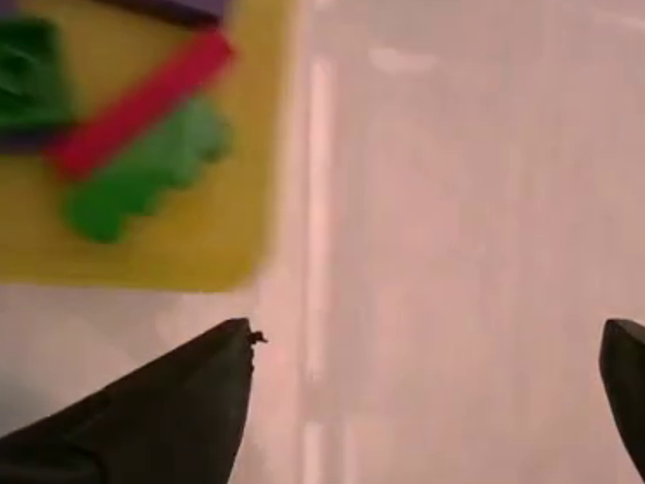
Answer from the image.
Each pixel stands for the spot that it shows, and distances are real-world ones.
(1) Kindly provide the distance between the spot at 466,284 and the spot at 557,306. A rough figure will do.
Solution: 0.06m.
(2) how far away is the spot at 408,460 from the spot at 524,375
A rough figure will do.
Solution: 0.08m.
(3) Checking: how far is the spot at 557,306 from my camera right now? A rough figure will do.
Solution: 0.31m.
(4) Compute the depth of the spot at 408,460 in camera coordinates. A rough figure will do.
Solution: 0.28m.
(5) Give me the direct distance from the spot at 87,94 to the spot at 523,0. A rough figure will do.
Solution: 0.22m.
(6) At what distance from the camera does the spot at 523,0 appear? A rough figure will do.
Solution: 0.29m.
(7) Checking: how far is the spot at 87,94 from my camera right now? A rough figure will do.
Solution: 0.23m.
